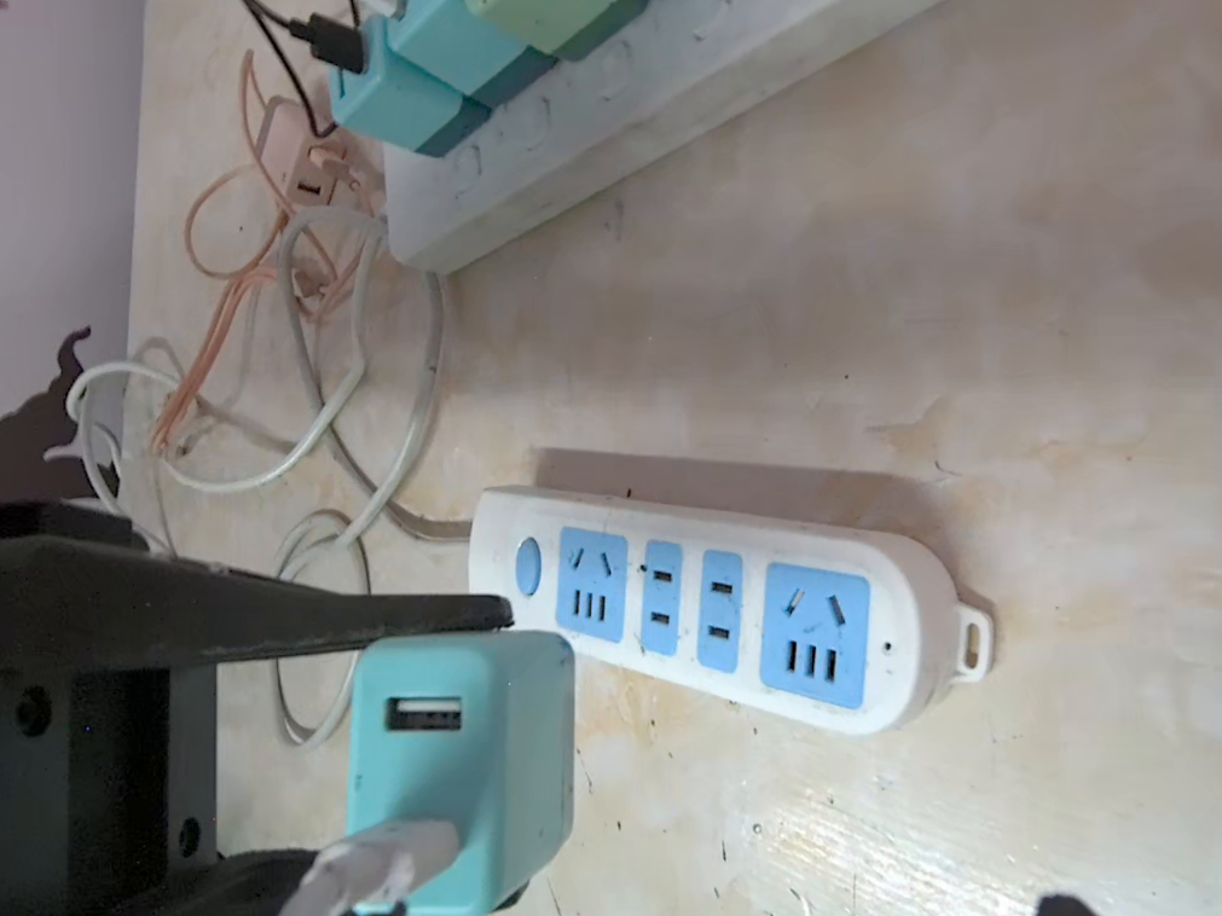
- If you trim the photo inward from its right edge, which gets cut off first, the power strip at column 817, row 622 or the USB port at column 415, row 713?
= the power strip
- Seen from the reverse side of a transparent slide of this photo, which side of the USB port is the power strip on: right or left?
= left
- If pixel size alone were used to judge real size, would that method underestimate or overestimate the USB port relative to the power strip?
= overestimate
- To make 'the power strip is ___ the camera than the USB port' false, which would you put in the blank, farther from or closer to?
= closer to
